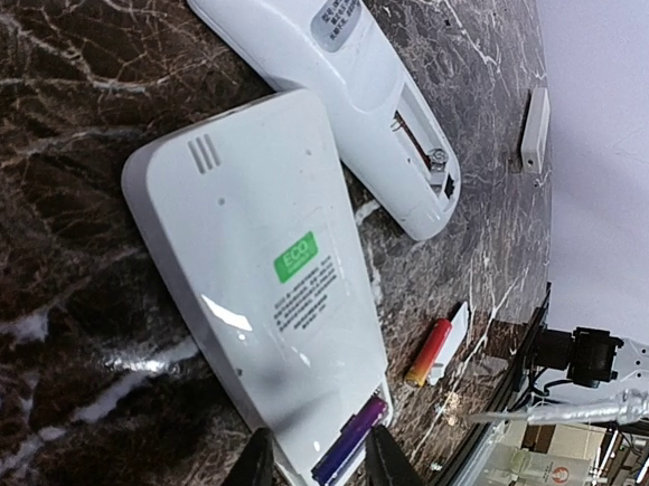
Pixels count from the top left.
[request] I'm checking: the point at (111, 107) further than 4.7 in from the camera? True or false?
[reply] False.
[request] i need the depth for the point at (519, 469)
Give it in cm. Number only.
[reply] 66.4
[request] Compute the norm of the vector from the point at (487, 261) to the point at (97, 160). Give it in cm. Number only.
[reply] 27.8
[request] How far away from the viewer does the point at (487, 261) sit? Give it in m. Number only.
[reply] 0.283
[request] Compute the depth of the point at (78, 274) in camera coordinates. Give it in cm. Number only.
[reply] 6.8
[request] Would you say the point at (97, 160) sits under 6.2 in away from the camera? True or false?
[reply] True.
